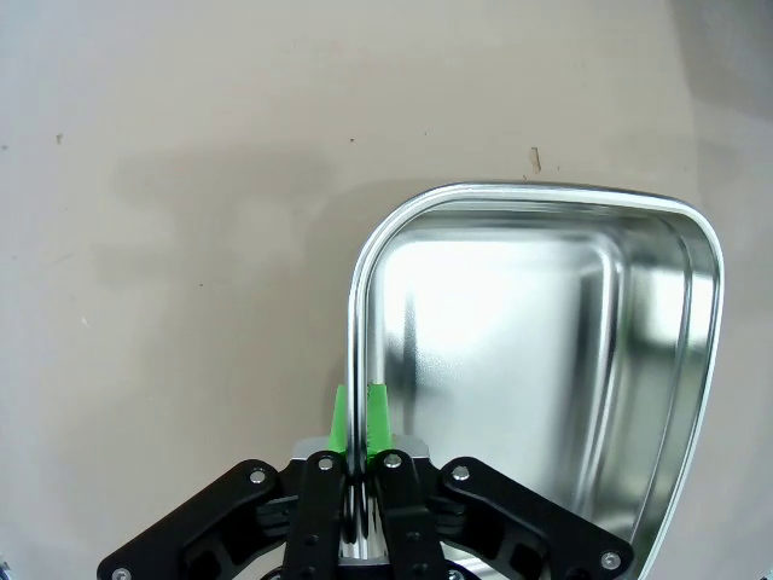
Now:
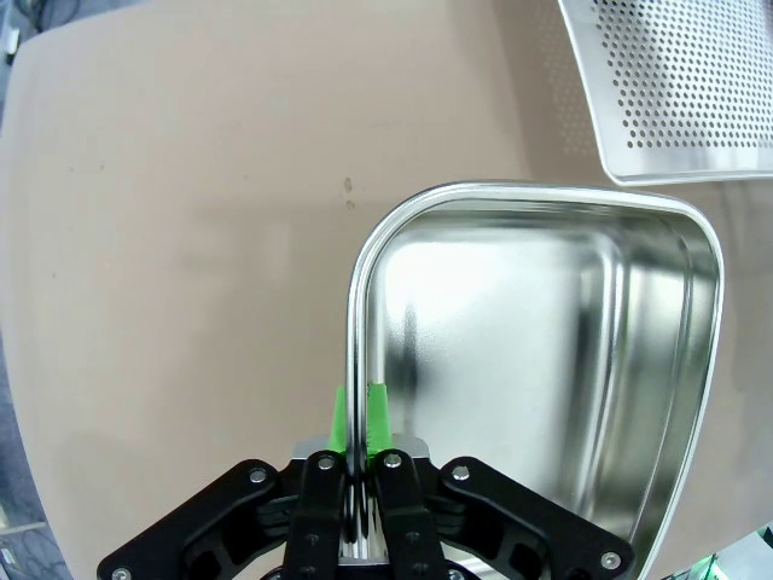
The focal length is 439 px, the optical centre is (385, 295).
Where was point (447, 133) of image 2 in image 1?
[656, 85]
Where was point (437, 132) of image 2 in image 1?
[645, 81]
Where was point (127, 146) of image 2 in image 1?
[100, 90]
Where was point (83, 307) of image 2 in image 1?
[50, 390]
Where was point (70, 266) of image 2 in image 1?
[17, 320]
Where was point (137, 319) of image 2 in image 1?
[149, 411]
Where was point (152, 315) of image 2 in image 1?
[178, 404]
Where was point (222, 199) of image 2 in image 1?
[302, 181]
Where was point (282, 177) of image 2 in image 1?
[418, 136]
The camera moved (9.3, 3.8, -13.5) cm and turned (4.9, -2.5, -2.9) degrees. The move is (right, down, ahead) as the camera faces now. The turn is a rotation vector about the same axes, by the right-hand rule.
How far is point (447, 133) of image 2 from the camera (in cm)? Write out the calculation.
In image 1: (656, 85)
Lens distortion: too large to triangulate
Depth by eye ≈ 29.6 cm
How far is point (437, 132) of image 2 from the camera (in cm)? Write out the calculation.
In image 1: (645, 81)
Lens distortion: too large to triangulate
Depth by eye ≈ 29.6 cm
